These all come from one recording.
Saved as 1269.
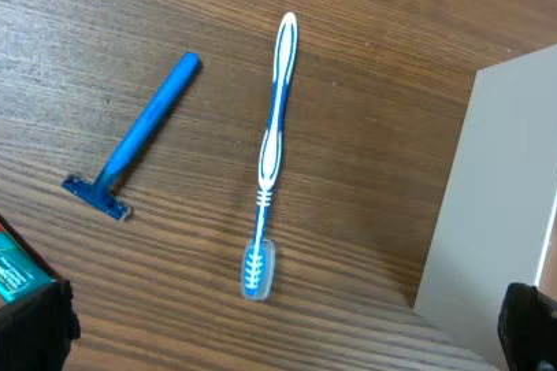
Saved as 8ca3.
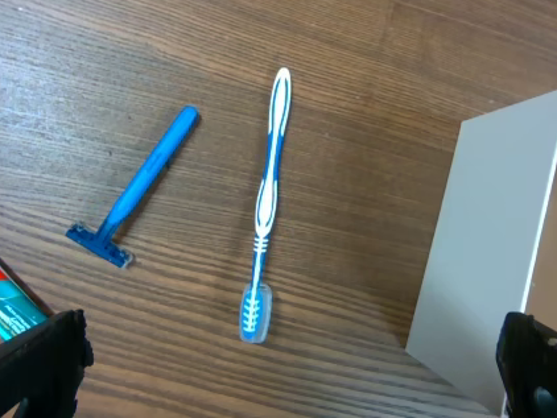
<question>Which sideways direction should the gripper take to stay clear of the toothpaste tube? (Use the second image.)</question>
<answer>Right</answer>
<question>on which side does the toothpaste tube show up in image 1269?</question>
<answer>Left</answer>
